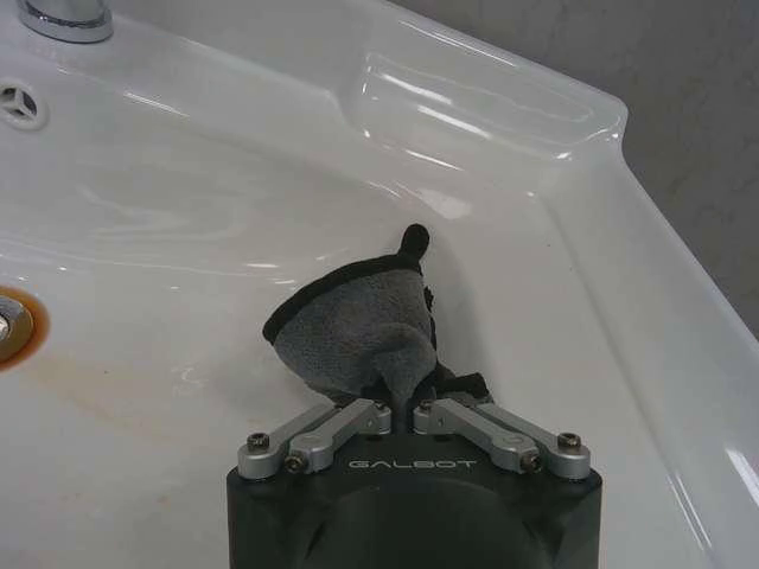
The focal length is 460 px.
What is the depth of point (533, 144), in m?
0.360
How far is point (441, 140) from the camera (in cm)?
33.8
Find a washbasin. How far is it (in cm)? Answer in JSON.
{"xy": [215, 157], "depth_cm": 27.8}
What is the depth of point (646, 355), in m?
0.245
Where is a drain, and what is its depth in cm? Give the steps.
Location: (21, 107)
Endpoints: (23, 83), (23, 129)
Apparent size = 129 − 83 = 46 px
True size ≈ 2.5 cm
Depth = focal length × true size ÷ apparent size = 460 × 2.5 ÷ 46 = 25.0 cm
